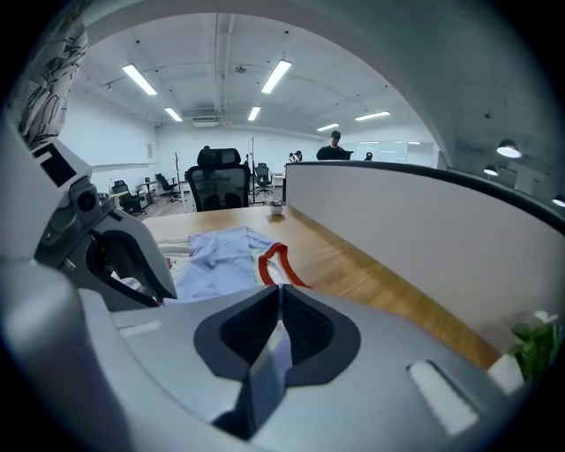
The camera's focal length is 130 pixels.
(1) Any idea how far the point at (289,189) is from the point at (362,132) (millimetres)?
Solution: 5358 mm.
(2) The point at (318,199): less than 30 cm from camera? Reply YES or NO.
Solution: NO.
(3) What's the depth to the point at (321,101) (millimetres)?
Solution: 3464 mm.
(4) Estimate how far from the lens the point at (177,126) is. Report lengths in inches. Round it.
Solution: 152 in.
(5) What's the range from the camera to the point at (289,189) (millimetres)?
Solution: 777 mm.
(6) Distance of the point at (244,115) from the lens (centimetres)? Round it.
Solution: 454 cm.
